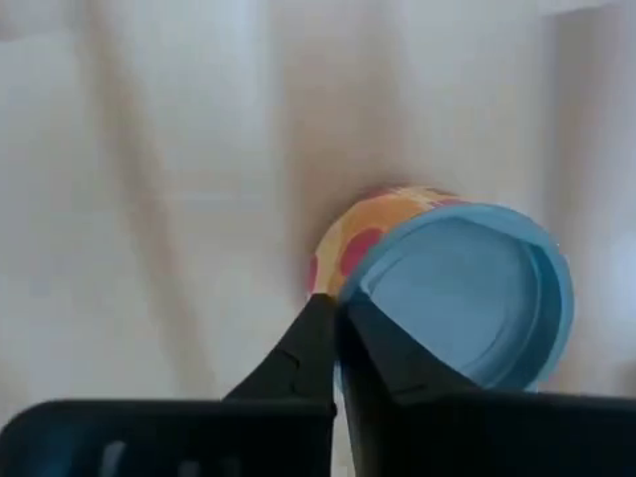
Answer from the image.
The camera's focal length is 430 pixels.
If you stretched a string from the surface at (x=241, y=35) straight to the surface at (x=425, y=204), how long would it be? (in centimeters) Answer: Approximately 5.8cm.
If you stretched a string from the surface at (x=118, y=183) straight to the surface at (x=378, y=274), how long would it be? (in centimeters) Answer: Approximately 6.7cm.
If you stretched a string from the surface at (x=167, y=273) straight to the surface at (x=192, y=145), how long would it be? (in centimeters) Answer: Approximately 3.2cm.
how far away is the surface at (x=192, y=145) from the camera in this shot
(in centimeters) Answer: It's roughly 9.9cm from the lens.
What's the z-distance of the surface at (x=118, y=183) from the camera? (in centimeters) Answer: 9.6cm.
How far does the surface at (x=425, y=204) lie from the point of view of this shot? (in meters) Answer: Maybe 0.107m.
